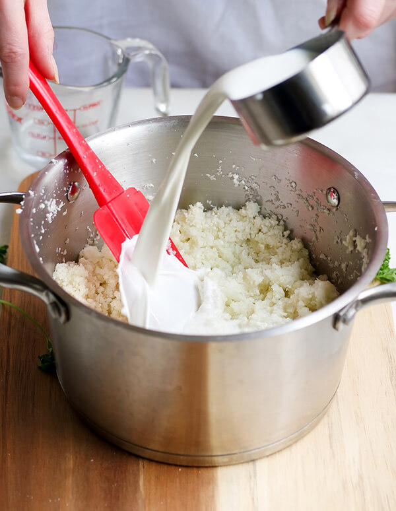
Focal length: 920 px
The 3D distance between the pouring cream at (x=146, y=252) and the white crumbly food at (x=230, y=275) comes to 8 cm.
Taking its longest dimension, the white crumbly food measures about 17 cm.
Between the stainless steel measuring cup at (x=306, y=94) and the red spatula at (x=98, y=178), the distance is 17 cm.
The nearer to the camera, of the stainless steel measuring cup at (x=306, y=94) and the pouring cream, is the stainless steel measuring cup.
